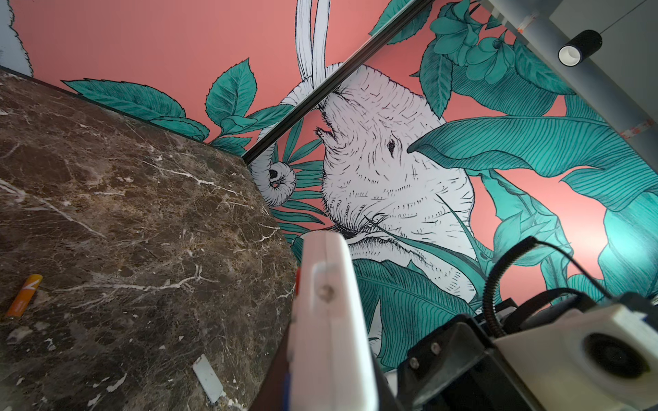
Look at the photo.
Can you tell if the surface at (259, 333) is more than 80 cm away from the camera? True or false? false
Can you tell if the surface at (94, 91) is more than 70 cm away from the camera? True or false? false
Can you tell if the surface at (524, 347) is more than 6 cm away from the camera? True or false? true
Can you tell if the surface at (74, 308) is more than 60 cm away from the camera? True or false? false
